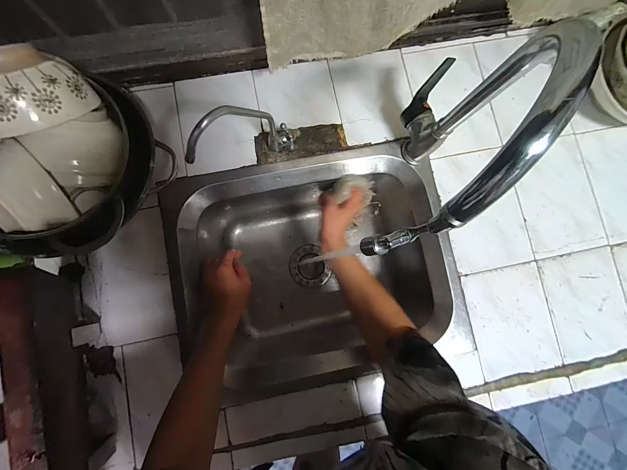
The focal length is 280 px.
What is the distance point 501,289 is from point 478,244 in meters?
0.091

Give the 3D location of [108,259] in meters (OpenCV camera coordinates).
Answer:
(-0.352, 0.042, 0.484)

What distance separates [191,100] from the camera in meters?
0.528

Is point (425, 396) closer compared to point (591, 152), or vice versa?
point (425, 396)

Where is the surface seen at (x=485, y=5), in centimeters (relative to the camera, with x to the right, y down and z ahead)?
(30.7, -41.1, 50.3)

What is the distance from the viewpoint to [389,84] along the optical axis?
547 millimetres

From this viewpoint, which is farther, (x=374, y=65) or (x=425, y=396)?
(x=374, y=65)

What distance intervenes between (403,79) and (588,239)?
45.8 cm

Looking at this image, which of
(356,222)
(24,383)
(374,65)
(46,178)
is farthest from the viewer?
(356,222)

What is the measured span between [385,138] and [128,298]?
544mm

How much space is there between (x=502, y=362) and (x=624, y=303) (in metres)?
0.253

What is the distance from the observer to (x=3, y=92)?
0.308 m

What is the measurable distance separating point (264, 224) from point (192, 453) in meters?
0.472

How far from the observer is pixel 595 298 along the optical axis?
51.5cm

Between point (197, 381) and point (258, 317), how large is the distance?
11.80 inches

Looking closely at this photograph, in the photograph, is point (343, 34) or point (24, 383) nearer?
point (24, 383)

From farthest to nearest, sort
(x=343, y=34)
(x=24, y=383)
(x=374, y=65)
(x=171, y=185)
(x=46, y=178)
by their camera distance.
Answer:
(x=374, y=65)
(x=171, y=185)
(x=343, y=34)
(x=46, y=178)
(x=24, y=383)

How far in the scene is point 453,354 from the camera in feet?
1.632

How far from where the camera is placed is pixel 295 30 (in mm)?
415

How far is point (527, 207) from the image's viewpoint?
1.735ft

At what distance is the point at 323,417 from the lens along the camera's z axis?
479mm

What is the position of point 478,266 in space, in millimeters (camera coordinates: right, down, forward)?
(300, 58, 513)

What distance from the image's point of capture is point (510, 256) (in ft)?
1.704
